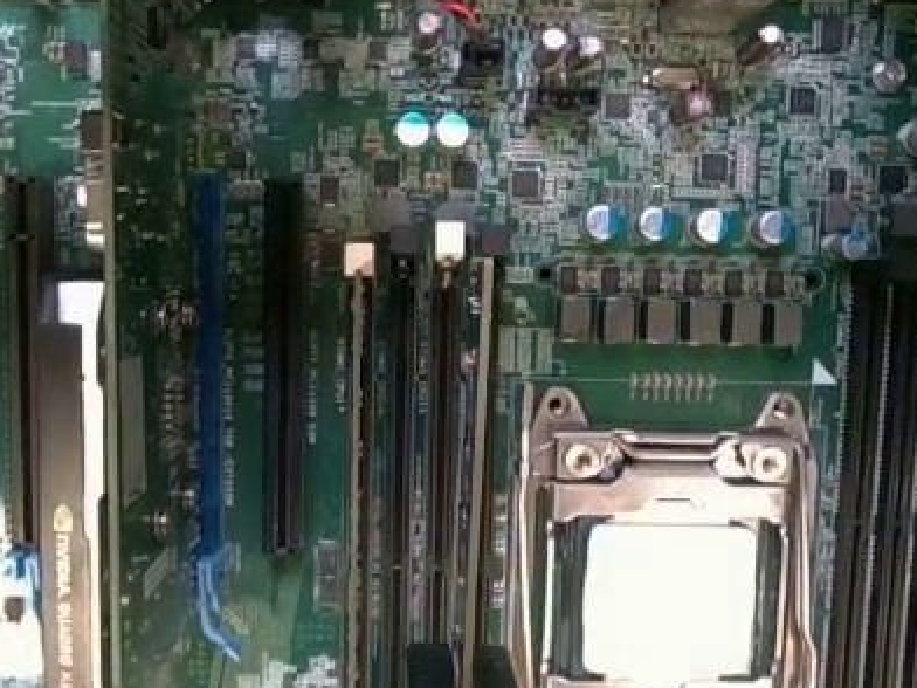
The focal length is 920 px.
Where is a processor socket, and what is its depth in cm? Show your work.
Position in the image: (663, 562)
Edges: (518, 572), (808, 572)
Apparent size = 808 − 518 = 290 px
Real size ≈ 7.3 cm
Distance = focal length × real size ÷ apparent size = 920 × 7.3 ÷ 290 = 23.2 cm
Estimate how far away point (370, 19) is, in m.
0.22
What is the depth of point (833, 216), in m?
0.22
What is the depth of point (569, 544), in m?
0.23
